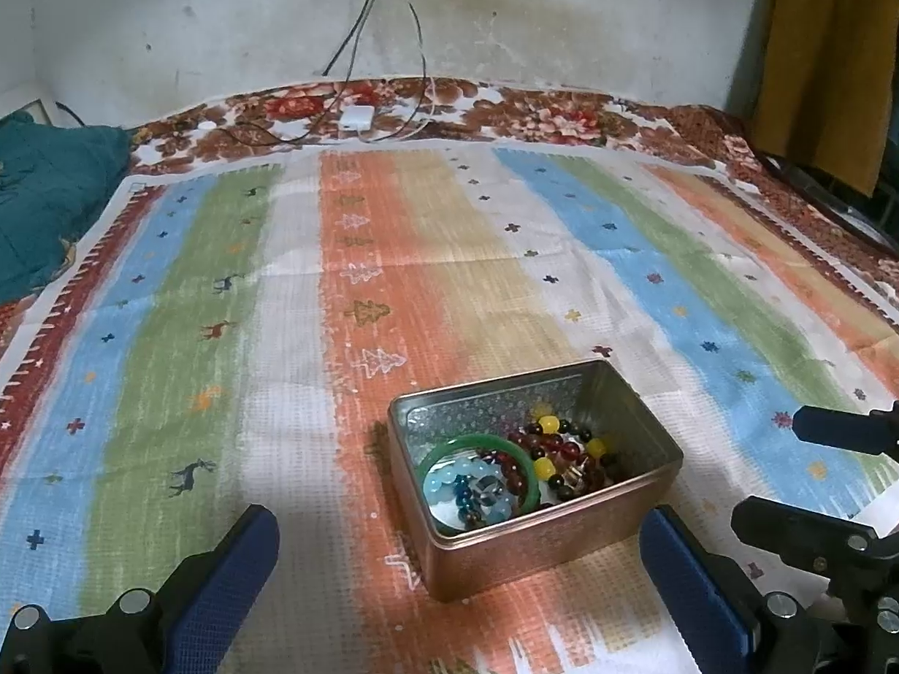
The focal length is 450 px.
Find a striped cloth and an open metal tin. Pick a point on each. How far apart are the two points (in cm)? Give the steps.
Striped cloth: pixel (172, 371), depth ≈ 32.4 cm
Open metal tin: pixel (618, 510), depth ≈ 21.8 cm
Difference in the image plane ≈ 33.4 cm
Depth difference = 32.4 - 21.8 = 10.6 cm
Total distance = sqrt(difference in the image plane^2 + depth difference^2) = sqrt(33.4^2 + 10.6^2) = 35.0 cm
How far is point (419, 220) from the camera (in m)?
0.538
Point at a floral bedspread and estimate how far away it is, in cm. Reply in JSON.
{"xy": [524, 111], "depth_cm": 91.4}
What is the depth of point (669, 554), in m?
0.090
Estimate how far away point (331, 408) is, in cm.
31.2
